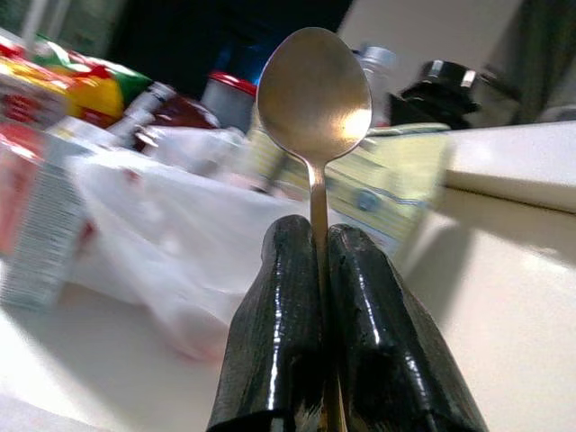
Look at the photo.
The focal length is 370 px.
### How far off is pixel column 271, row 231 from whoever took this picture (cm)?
I'd estimate 9.0 centimetres.

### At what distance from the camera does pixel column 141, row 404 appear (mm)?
Around 193 millimetres.

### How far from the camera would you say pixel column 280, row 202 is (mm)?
207 millimetres, roughly.

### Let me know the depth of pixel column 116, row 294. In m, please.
It's 0.246 metres away.

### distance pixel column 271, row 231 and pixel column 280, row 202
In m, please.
That's roughly 0.117 metres.

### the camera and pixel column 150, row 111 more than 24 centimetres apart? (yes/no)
Yes

